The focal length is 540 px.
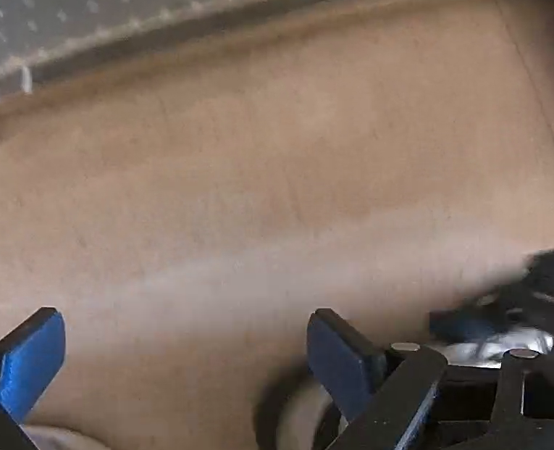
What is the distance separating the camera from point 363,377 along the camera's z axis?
10.6 cm

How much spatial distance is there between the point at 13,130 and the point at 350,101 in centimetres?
22.1

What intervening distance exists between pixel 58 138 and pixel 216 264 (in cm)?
12.9

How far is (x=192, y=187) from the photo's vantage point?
12.97 inches

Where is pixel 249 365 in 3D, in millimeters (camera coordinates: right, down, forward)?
(-15, 85, 323)

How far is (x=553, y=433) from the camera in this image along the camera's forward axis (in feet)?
0.24

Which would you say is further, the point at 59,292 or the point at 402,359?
the point at 59,292

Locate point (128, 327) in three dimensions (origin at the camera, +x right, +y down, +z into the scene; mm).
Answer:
(-88, 62, 316)

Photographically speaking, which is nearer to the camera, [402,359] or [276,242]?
[402,359]

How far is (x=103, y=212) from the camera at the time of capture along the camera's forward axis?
32.3 cm

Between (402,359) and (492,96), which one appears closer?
(402,359)

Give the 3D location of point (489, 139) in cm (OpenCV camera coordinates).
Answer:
(14.8, -5.6, 35.4)

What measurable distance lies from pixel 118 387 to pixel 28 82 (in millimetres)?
198

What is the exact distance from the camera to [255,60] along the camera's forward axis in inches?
13.47

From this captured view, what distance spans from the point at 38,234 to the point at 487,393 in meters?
0.29

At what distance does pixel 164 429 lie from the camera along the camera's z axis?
31.5 centimetres

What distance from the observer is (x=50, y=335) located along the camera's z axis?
11.9 centimetres

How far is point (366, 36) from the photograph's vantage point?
352 millimetres

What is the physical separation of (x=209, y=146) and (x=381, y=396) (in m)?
0.27

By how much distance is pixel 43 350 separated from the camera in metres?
0.12

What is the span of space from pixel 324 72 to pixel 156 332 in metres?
0.20
